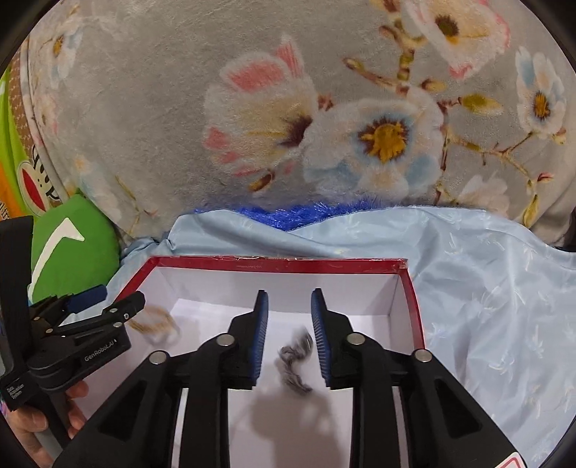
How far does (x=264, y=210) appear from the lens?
388 mm

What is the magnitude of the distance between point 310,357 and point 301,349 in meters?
0.016

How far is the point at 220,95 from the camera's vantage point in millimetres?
245

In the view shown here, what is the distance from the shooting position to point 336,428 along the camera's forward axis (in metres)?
0.144

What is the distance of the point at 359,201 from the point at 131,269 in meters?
0.455

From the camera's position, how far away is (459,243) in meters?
0.237

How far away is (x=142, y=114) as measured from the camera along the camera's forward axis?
262 mm

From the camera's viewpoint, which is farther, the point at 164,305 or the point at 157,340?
the point at 164,305

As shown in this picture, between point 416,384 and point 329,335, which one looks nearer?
point 416,384

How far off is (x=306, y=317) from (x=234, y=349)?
20.0 centimetres

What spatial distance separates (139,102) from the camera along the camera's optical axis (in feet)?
0.808

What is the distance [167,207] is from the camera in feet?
1.309

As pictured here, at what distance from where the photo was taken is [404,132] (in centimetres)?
24.8

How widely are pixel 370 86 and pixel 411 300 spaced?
0.785 ft

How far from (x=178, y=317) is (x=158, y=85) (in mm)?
344

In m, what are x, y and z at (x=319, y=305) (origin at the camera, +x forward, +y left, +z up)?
(0.101, -0.015, -0.034)

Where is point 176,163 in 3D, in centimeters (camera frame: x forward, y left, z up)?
(33.2, 18.8, 12.0)

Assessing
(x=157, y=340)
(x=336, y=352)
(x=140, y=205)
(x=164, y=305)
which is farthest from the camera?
(x=140, y=205)

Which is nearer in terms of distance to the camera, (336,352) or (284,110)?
(336,352)

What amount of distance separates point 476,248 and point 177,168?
481 mm

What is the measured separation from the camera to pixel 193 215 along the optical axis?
364mm

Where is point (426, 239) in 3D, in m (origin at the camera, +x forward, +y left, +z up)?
(0.267, -0.191, -0.006)

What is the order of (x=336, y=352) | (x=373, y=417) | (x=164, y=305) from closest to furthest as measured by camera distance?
(x=373, y=417) → (x=336, y=352) → (x=164, y=305)
